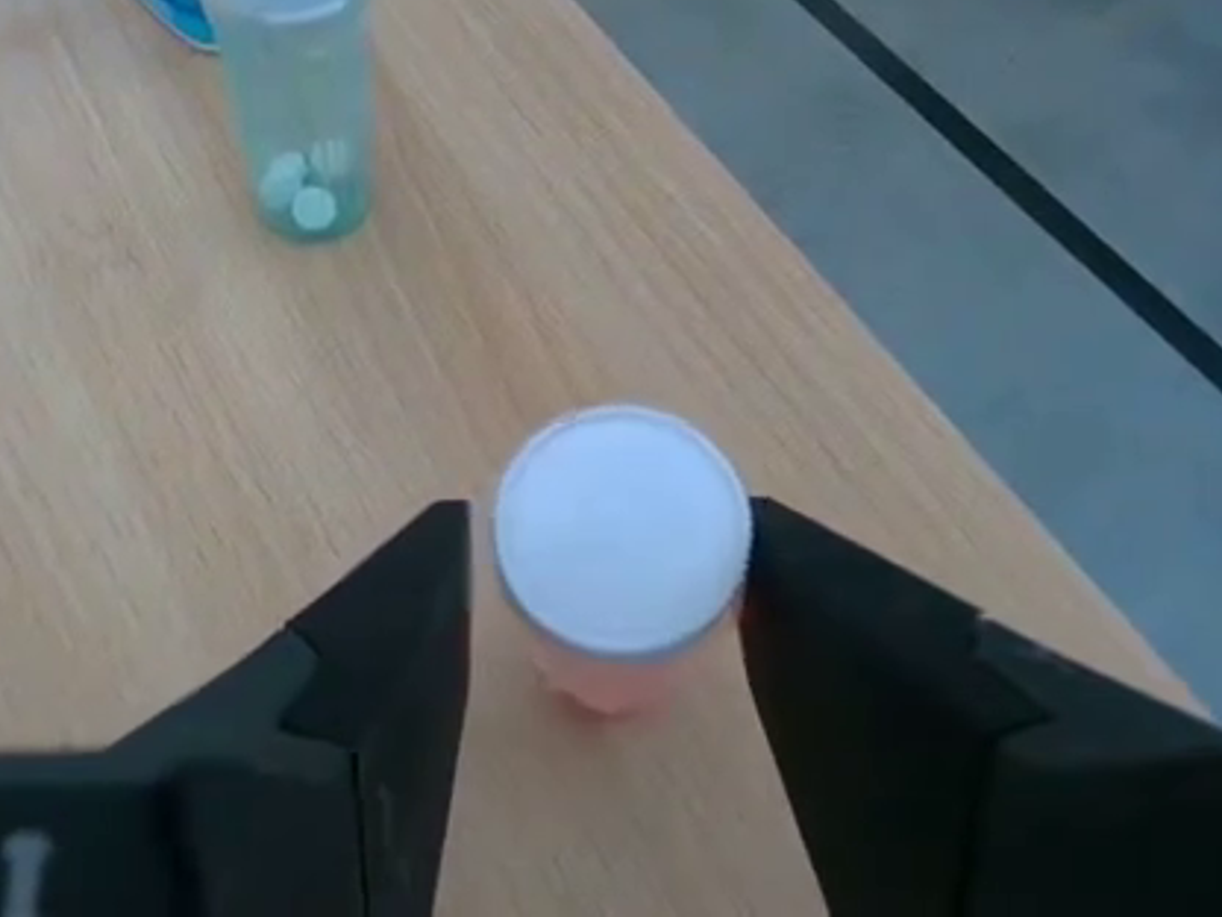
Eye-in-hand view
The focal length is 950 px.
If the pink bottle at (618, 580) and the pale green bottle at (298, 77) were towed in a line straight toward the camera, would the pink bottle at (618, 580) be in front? Yes
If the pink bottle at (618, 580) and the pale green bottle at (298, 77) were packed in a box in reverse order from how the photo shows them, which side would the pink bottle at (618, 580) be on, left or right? Left
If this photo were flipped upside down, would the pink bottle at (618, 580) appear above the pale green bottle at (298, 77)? Yes
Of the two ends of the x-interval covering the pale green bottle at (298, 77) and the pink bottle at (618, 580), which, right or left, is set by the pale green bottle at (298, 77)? Left
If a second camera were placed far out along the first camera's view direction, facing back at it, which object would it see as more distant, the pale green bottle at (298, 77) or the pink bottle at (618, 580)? The pink bottle
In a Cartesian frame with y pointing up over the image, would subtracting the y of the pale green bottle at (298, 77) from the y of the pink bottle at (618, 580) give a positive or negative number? Negative
